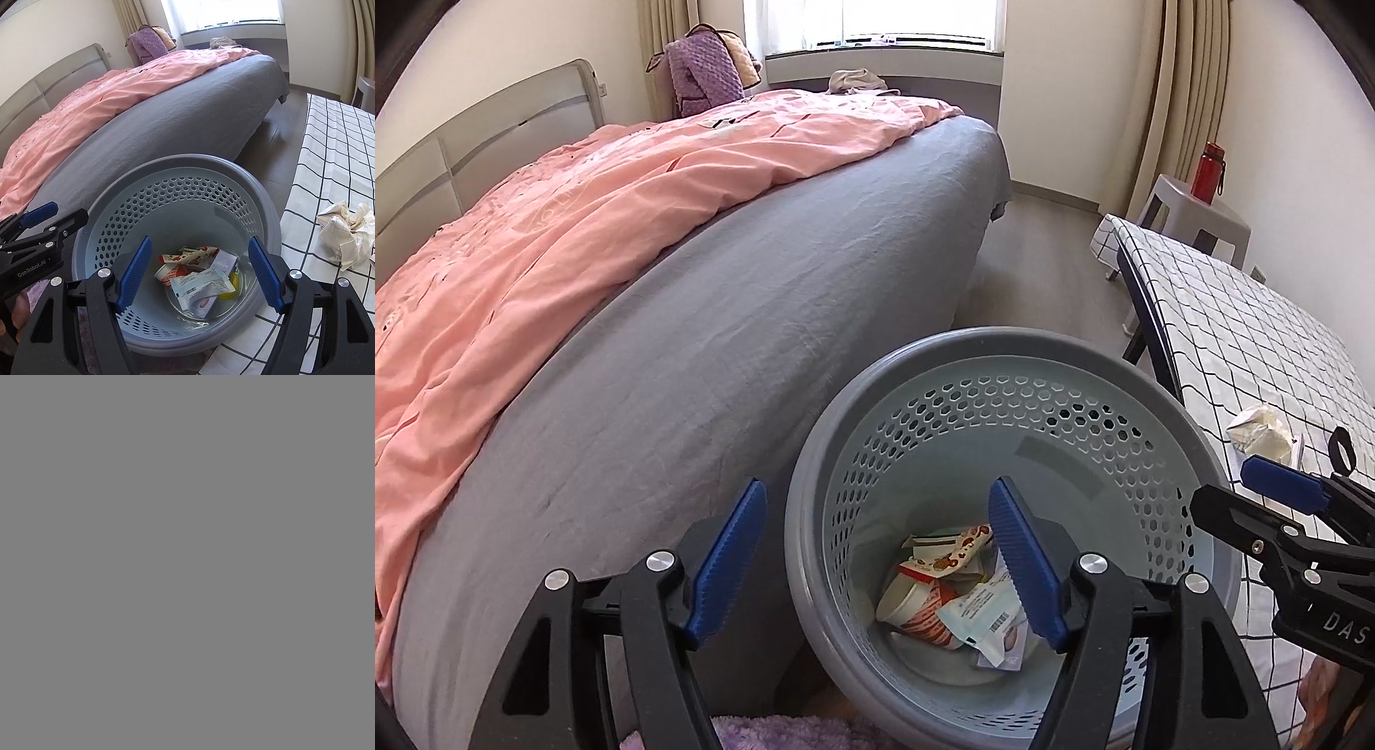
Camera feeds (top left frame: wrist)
Operator: Is the spot at pixel [313, 210] in excess of 76 millimeters from the lens?
Robot: Yes.
Operator: For this image, is the camera closer to the basket located at [270, 208] or not, when compared with the spot at pixel [87, 83]?
Robot: Yes.
Operator: Give me the depth of the spot at pixel [324, 280]. Answer in mm. Number only.
Robot: 117
Operator: How far off is the spot at pixel [284, 70] from whoever took this picture? Answer in mm. Number only.
Robot: 1596
Operator: Which sits in front relative to the camera, the spot at pixel [249, 99] or the spot at pixel [283, 280]?
Robot: spot at pixel [283, 280]
Operator: Camera distance of the spot at pixel [145, 140]? Answer in mm. Number only.
Robot: 354
